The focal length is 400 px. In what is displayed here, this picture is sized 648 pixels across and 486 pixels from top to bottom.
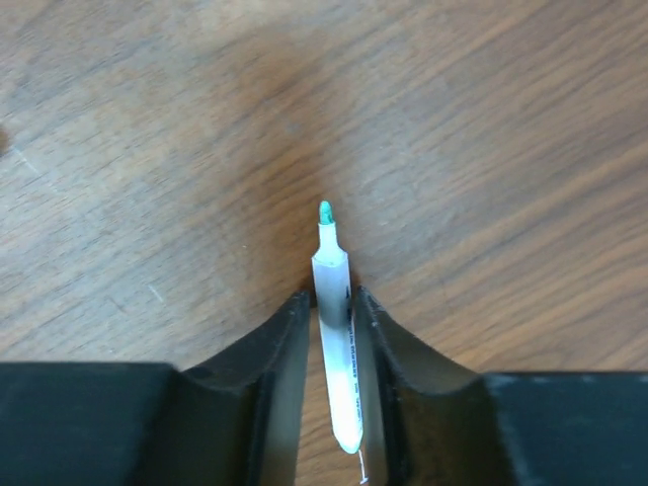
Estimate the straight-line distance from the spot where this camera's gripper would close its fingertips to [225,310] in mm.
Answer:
40

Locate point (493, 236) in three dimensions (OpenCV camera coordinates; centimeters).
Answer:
(6.3, -0.5, 15.6)

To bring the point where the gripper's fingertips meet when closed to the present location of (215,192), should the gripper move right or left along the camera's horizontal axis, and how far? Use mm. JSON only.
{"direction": "left", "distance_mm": 38}

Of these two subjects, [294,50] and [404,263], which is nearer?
[294,50]

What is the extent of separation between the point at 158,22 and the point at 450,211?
113 mm

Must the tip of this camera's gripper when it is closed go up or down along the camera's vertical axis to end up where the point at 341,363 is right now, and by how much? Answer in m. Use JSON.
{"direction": "down", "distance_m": 0.027}

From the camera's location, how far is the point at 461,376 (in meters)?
0.072

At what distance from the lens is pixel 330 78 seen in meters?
0.125

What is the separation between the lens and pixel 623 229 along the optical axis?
16.3cm

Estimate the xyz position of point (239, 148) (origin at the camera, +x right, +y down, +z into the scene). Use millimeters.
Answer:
(-30, -33, 129)

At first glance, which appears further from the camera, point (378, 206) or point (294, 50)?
point (378, 206)

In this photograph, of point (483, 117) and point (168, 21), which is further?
point (483, 117)

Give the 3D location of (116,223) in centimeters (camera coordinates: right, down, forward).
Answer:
(-7.2, -0.9, 13.3)

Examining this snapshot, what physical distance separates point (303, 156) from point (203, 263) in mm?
52

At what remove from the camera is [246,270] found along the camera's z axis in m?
0.146

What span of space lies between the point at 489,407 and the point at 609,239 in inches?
6.62

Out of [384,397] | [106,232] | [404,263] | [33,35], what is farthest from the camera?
[404,263]

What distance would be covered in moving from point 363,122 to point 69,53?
89 mm

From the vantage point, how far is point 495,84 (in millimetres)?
133

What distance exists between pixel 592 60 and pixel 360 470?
0.199m

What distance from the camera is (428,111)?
5.26 inches

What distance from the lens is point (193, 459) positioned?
0.150 ft

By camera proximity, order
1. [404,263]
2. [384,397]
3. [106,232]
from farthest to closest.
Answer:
1. [404,263]
2. [106,232]
3. [384,397]

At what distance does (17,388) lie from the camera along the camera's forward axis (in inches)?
1.29

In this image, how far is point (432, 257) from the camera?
0.509 ft

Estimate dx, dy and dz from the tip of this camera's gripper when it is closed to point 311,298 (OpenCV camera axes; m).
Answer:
(-0.007, 0.001, 0.004)
